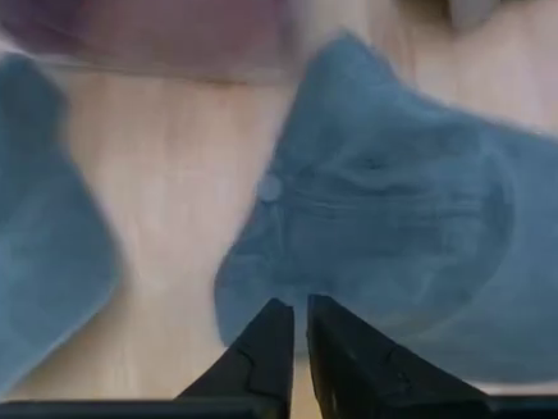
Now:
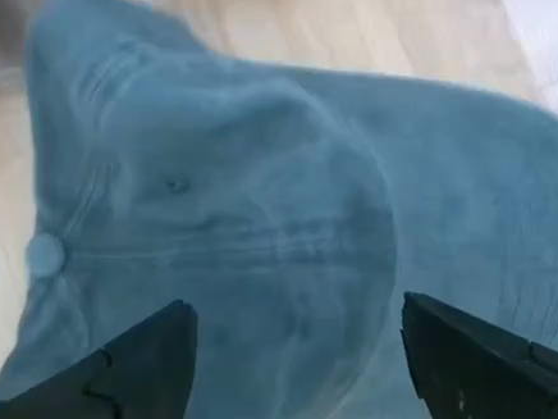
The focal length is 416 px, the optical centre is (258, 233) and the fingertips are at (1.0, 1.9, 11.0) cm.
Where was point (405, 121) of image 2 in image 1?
[535, 158]
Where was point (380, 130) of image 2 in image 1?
[518, 157]
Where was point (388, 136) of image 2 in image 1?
[522, 162]
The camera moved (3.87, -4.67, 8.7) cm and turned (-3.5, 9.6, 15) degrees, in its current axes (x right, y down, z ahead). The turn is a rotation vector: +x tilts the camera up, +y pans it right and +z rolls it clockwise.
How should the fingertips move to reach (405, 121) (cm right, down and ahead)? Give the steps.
Match in image 1: (535, 158)
Lens distortion: small
With the camera's turn undone = (535, 158) rotated by (3.5, -9.6, -15) degrees = (419, 83)
Shift in y = 83 - 121 = -38 px
Pixels from centre = 83 - 233 = -150 px
Depth = (focal length * move down - pixels from centre * move ahead) / shift = (416 * (-4.67) - (-150) * 8.7) / (-38) = (-1942.72 - (-1305)) / (-38) = -637.72 / (-38) = 16.8 cm
Right of the camera = (x - centre x) * depth / focal length = (405 - 258) * 16.8 / 416 = 5.9 cm
Down from the camera = (y - centre y) * depth / focal length = (121 - 233) * 16.8 / 416 = -4.5 cm
Offset = (right, down, depth) - fingertips = (5.9, -4.5, 16.8) - (1.0, 1.9, 11.0) = (4.9, -6.4, 5.8) cm
Would closing now pinch that exact spot? no
